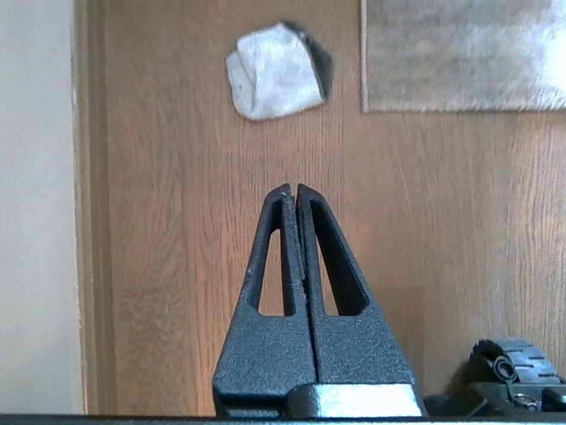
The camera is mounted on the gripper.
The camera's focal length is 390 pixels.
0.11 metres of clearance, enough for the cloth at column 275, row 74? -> no
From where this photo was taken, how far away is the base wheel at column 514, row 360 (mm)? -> 502 millimetres
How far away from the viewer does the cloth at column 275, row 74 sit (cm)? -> 55.2 centimetres
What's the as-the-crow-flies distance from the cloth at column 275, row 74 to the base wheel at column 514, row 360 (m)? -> 0.504 metres
